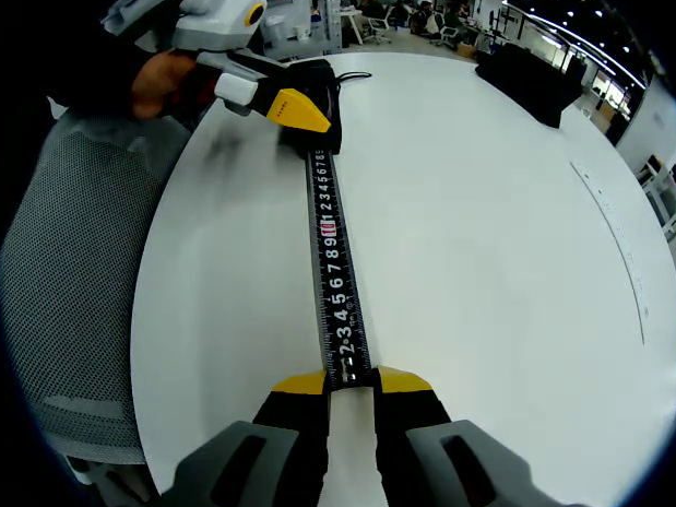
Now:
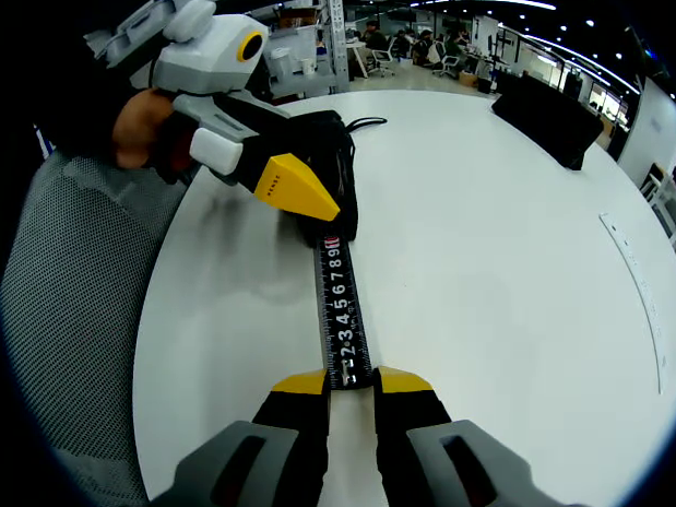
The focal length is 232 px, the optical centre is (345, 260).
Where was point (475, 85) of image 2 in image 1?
[474, 57]
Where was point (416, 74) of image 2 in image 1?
[413, 43]
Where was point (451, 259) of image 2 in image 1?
[422, 174]
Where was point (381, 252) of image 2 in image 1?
[362, 167]
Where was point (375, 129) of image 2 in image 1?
[362, 83]
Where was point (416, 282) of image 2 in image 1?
[391, 188]
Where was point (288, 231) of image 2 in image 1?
[285, 156]
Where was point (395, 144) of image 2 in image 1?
[380, 94]
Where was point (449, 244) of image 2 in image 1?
[420, 164]
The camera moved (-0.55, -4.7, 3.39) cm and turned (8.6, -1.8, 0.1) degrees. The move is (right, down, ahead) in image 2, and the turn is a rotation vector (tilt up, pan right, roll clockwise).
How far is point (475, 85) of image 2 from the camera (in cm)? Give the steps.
Same point in image 1: (474, 57)
Lens distortion: too large to triangulate
Estimated depth ≈ 300.7 cm
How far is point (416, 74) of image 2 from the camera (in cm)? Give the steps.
Same point in image 1: (413, 43)
Lens distortion: too large to triangulate
Estimated depth ≈ 338.7 cm
